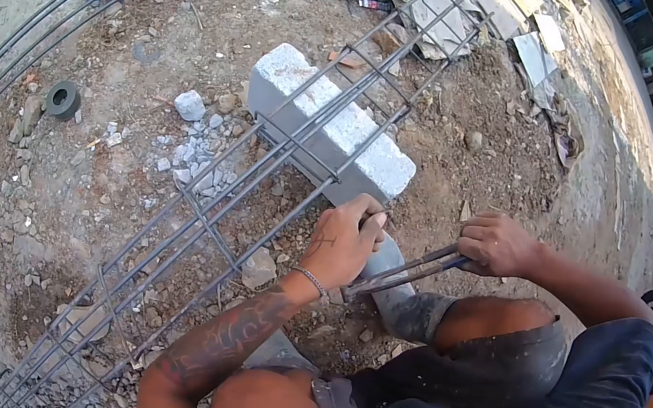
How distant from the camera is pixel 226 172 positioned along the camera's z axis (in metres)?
0.55

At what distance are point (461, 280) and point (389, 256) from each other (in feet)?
0.85

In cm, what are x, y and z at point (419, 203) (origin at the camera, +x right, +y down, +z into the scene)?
(21.2, 0.2, 66.0)

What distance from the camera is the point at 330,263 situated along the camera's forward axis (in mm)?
299

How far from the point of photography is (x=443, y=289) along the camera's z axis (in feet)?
2.22

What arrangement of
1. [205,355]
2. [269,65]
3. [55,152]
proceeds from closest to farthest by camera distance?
[205,355] < [269,65] < [55,152]

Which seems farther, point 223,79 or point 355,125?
point 223,79

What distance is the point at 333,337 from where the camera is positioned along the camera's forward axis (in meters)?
0.57

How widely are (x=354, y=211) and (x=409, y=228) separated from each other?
36.0 centimetres

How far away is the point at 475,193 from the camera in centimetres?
72.1

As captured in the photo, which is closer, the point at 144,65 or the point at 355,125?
the point at 355,125

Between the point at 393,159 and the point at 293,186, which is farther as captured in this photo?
the point at 293,186

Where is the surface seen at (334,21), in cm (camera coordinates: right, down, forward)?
(3.1, -44.5, 63.4)

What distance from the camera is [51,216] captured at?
43.2cm

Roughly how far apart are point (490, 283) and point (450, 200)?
0.27 meters

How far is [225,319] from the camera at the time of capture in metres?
0.28

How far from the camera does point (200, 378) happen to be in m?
0.24

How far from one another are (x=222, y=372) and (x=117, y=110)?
0.56m

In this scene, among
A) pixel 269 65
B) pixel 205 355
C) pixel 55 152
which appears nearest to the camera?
pixel 205 355

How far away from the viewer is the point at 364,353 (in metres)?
0.60

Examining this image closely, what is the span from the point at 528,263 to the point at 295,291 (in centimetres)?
28.4

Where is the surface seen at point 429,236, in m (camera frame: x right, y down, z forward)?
(0.241, 0.078, 0.665)

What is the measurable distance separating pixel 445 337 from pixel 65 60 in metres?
0.95
